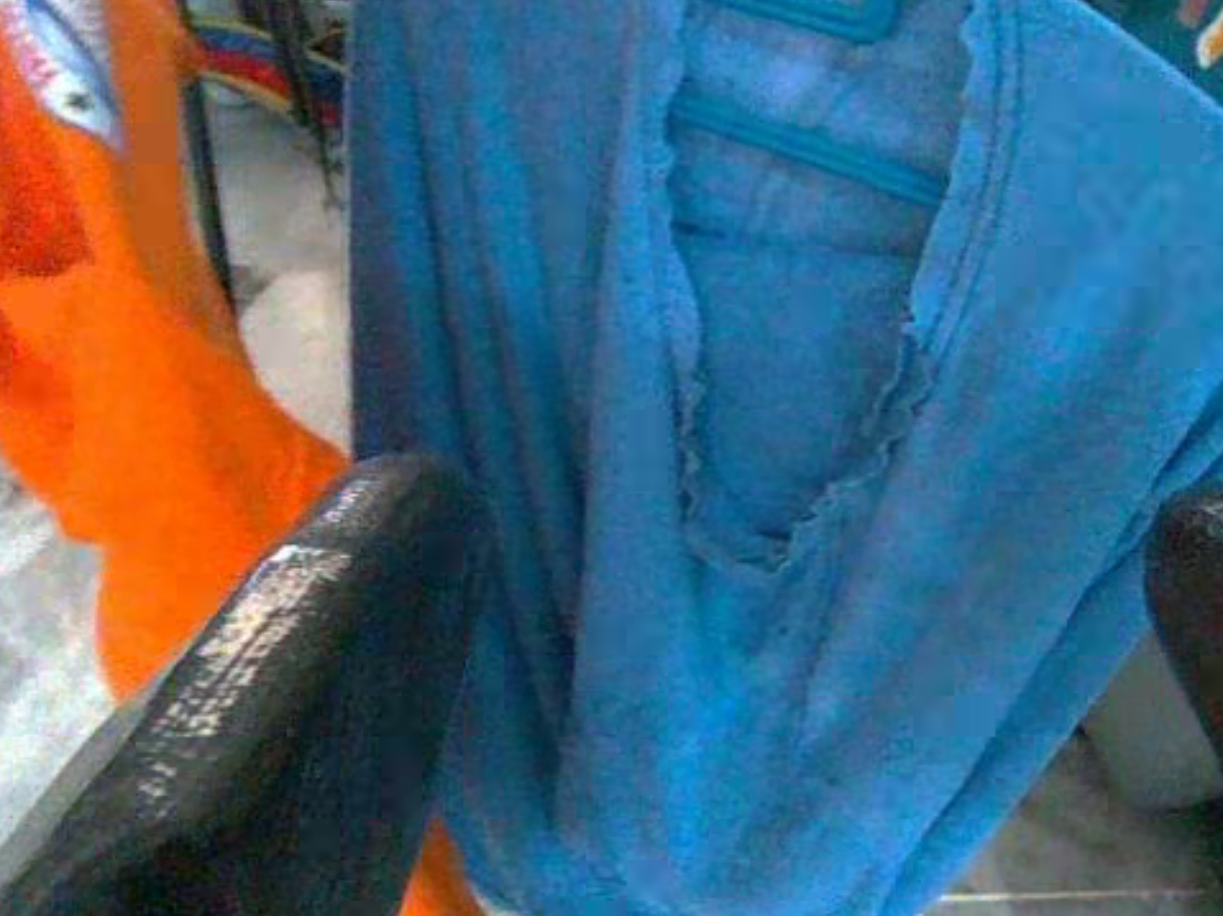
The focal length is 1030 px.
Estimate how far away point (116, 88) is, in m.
0.273
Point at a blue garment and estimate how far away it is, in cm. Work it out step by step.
Position in the image: (820, 449)
Opposite edges: (352, 142), (1103, 684)
Size in pixels = √((1103 - 352)² + (684 - 142)²) = 926 px
Actual size ≈ 34.2 cm
Distance from the camera = focal length × actual size / size in pixels = 1030 × 34.2 / 926 = 38.0 cm
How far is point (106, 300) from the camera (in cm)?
26.0
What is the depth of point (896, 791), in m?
0.412
